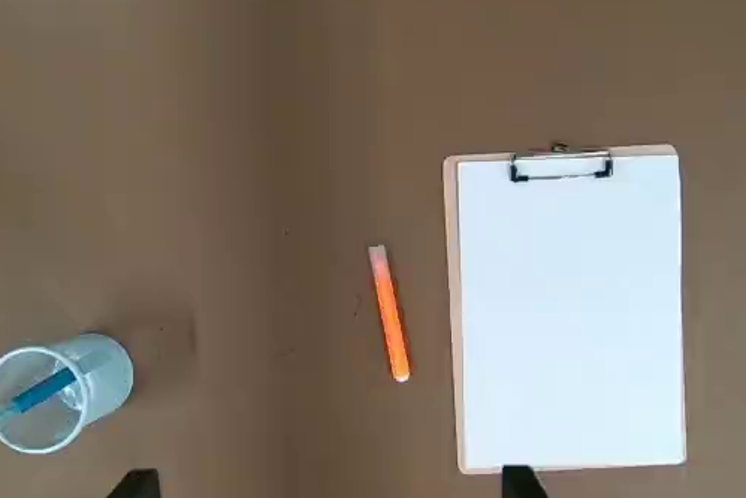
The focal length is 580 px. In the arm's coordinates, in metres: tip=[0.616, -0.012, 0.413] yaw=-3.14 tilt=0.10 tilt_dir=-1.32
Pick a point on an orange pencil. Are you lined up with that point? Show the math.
Orange pencil: at (389, 332)
Going straight down, the gripper lands at: (372, 317)
Error right in the picture ≈ 0.016 m
Error up in the picture ≈ -0.014 m
Picture right, in the arm's axes = (cos(yaw), sin(yaw)) = (cos(-3.14), sin(-3.14)) = (-1.000, -0.002)
Picture up, in the arm's axes = (-sin(yaw), cos(yaw)) = (0.002, -1.000)
Move = error right × picture right + error up × picture up = 0.016 × (-1.000, -0.002) + (-0.014) × (0.002, -1.000) = (-0.016, 0.014) m
Target = tip + move = (0.616, -0.012) + (-0.016, 0.014) = (0.600, 0.002) m
Length of the move = √((-0.016)² + 0.014²) = 0.021 m
Lined up (within 0.02 m)? 0.021 ≥ 0.02, so no
